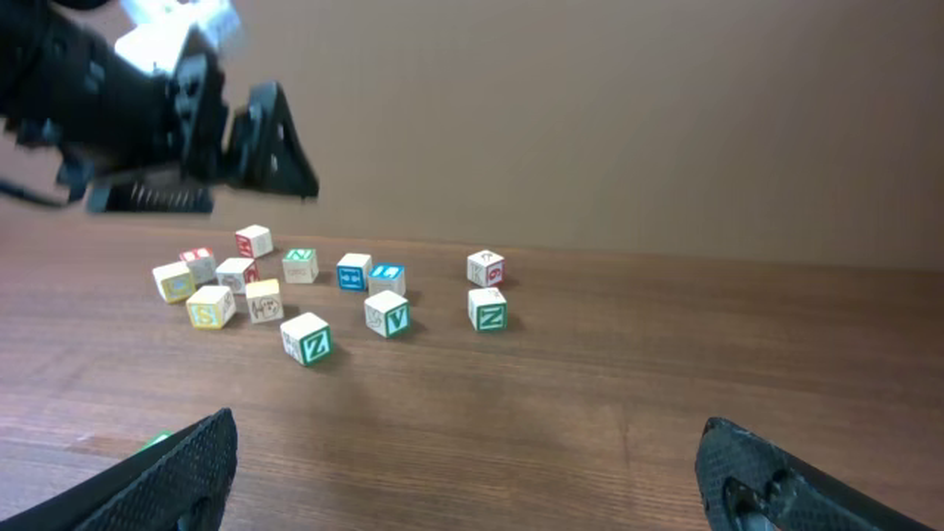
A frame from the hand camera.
### To remove the yellow cube located at [211, 304] from the shot by discarding one half, right or left, which half goes?
Left.

### I want a half-size crop that includes the yellow cube located at [211, 304]. Which half do I discard, left or right?
Right.

### Pulling the pale cube located at [306, 331] toward the side edge of the photo it's farthest from: right or left?
Right.

